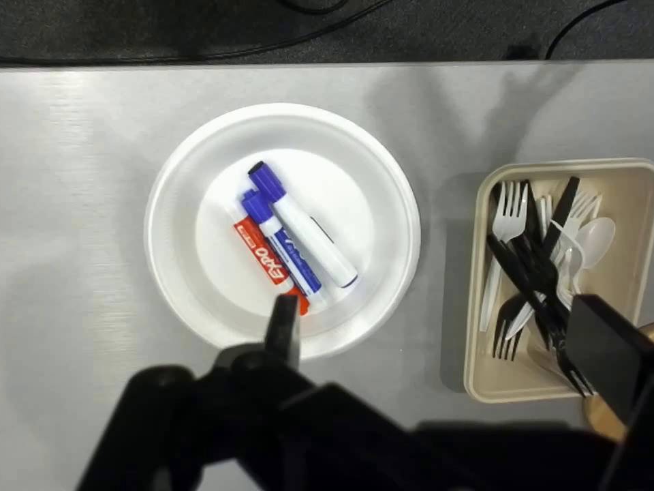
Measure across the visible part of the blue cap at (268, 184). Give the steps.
Actual span ≈ 3.3 cm
Edge pixels: (254, 165), (279, 198)
Span in the image = √((279 - 254)² + (198 - 165)²) = 41 px
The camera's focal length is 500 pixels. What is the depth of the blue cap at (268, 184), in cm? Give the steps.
Distance = focal length × actual span / span in the image = 500 × 3.3 / 41 = 40.2 cm
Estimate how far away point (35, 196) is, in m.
0.406
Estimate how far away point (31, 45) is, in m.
1.026
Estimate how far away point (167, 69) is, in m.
0.381
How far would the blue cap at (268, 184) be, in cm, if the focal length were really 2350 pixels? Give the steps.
Distance = focal length × actual span / span in the image = 2350 × 3.3 / 41 = 189.1 cm
